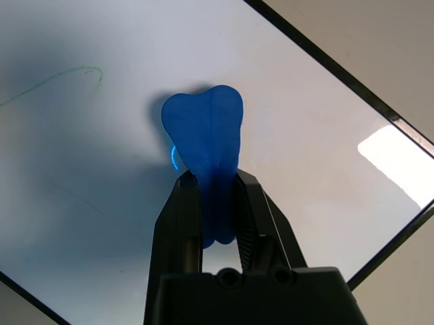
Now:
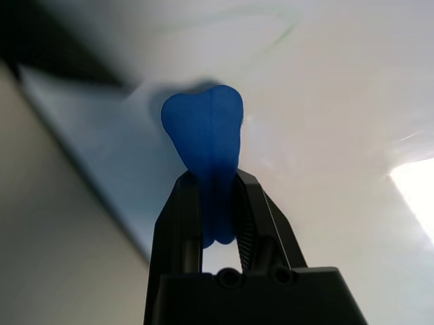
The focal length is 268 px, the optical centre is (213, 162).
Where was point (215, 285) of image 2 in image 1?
on the gripper
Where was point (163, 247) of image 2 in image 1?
on the gripper
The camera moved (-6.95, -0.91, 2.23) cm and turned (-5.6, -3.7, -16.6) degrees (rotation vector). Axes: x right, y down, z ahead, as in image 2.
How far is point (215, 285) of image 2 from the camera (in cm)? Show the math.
In image 1: it moves with the camera, so can't triangulate
Depth by eye ≈ 6.3 cm
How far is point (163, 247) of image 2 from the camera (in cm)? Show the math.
In image 1: it moves with the camera, so can't triangulate
Depth by eye ≈ 8.0 cm
